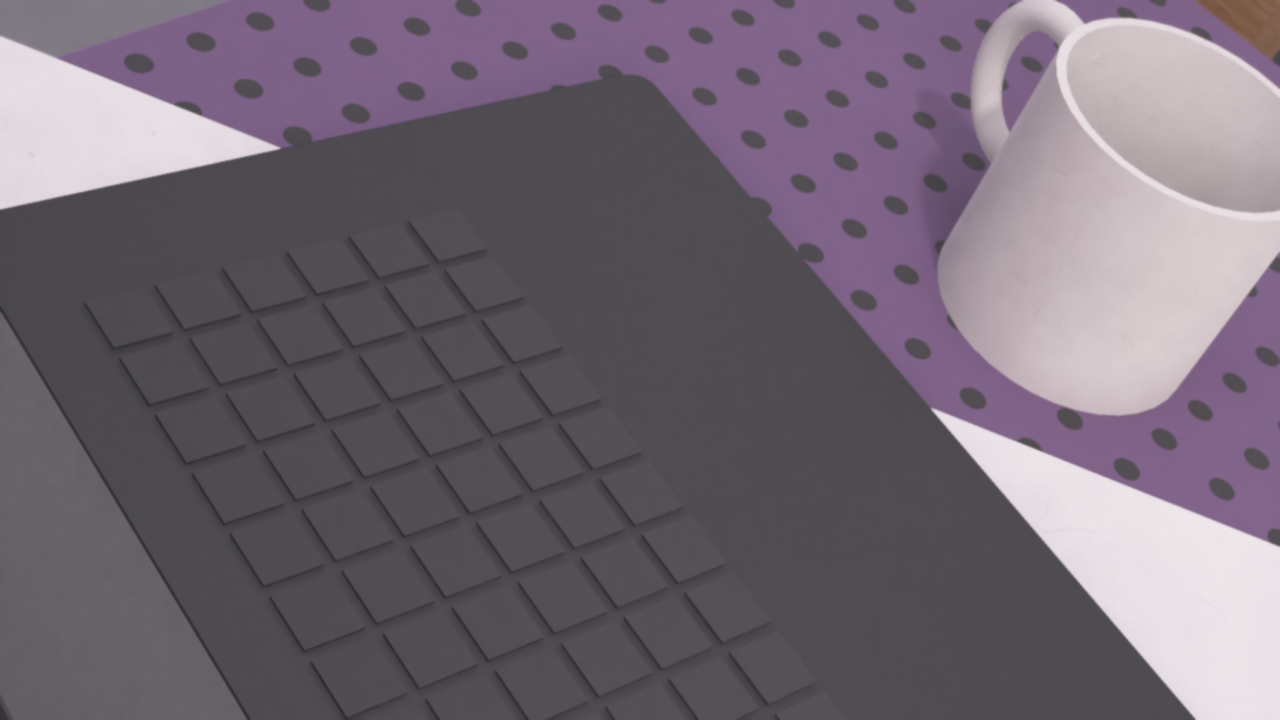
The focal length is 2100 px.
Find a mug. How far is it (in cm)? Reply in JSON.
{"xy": [1099, 234], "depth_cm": 58.3}
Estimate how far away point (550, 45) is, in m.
0.66
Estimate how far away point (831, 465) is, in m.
0.56
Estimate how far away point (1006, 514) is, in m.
0.57
